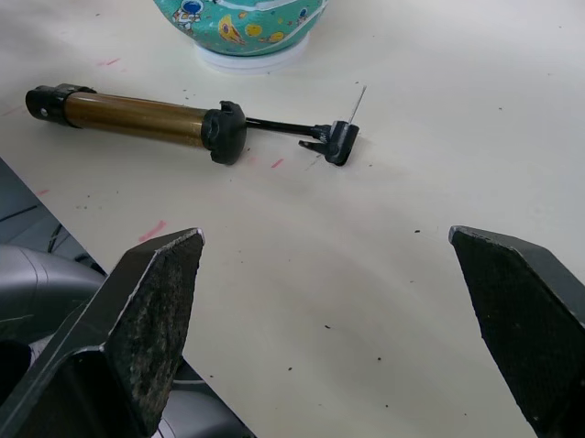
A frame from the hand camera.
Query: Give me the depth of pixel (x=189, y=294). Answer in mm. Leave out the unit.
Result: 91
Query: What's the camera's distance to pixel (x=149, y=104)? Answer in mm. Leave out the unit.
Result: 263
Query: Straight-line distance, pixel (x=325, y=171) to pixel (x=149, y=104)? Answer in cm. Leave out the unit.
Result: 14.0
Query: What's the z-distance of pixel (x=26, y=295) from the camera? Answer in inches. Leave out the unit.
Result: 15.9
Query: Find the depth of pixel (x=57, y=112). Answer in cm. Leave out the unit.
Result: 27.7
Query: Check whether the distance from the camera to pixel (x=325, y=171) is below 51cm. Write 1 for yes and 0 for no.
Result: 1
